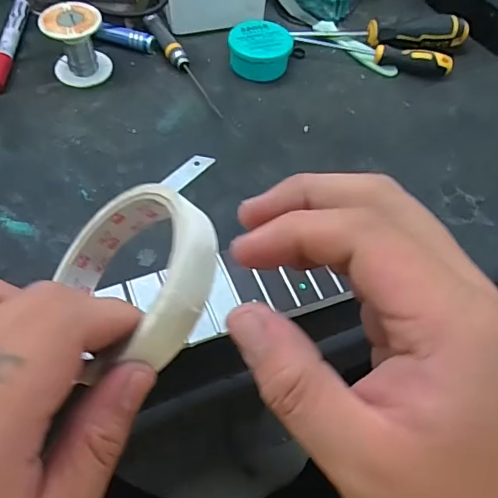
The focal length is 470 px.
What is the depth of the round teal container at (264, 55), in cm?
48.5
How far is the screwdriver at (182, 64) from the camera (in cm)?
47.9
